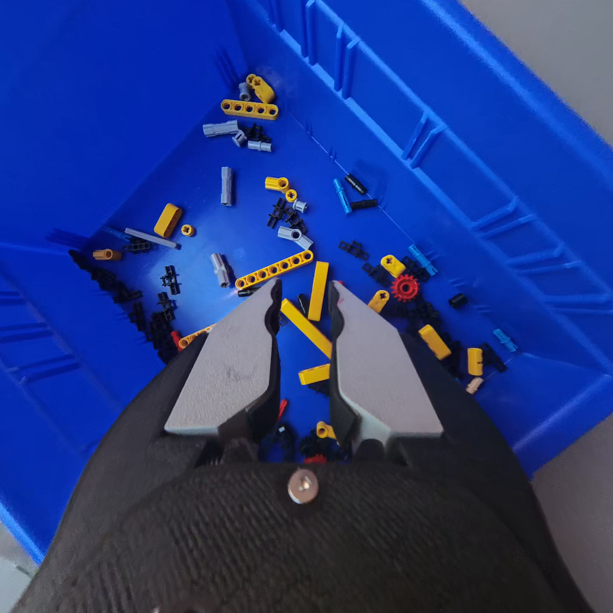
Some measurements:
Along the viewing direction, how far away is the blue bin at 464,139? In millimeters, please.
93 millimeters
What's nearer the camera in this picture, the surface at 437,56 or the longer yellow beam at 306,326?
the surface at 437,56
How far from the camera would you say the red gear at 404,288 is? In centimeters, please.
16.8 centimeters
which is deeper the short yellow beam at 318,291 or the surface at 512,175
the short yellow beam at 318,291
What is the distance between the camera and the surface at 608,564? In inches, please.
6.6 inches
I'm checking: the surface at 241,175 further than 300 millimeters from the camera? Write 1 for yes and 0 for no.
0
